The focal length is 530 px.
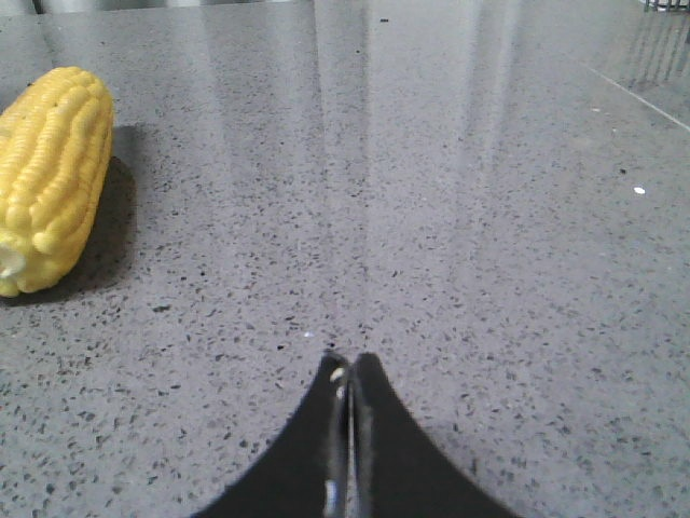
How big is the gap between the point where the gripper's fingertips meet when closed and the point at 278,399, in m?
0.06

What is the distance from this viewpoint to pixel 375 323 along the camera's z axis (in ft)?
0.63

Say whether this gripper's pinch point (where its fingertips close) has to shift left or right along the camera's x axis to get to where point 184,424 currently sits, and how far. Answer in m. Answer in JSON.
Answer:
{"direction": "left", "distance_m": 0.050}

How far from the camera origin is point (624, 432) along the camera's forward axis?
0.16 metres

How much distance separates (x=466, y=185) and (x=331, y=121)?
0.11 meters

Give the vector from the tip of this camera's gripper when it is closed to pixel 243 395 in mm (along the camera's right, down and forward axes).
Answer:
(-34, 15, 49)

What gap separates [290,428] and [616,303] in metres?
0.16

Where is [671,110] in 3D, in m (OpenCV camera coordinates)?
(0.211, -0.090, 0.349)

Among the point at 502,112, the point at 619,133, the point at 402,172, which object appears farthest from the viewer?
the point at 502,112

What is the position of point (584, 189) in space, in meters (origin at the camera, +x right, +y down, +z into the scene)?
(0.119, -0.029, 0.268)

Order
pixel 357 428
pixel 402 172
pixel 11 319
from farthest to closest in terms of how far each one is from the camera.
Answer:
1. pixel 402 172
2. pixel 11 319
3. pixel 357 428

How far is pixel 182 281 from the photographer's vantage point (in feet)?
0.69

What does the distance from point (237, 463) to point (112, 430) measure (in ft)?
0.13

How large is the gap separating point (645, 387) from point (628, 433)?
20 mm

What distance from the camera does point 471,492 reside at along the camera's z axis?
2.62 inches

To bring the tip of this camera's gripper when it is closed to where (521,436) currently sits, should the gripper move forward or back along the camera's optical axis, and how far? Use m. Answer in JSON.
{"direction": "forward", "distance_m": 0.038}

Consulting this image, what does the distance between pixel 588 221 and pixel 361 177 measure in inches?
4.40

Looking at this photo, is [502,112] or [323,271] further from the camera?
[502,112]

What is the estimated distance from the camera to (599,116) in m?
0.34

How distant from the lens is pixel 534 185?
272mm

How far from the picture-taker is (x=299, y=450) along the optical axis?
0.08 meters

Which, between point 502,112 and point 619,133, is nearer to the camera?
point 619,133

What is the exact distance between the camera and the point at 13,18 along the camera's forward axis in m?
0.55

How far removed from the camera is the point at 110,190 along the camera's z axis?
269mm

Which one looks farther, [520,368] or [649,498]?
[520,368]

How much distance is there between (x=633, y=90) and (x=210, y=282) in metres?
0.33

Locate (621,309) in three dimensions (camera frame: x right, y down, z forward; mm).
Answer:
(101, 23, 198)
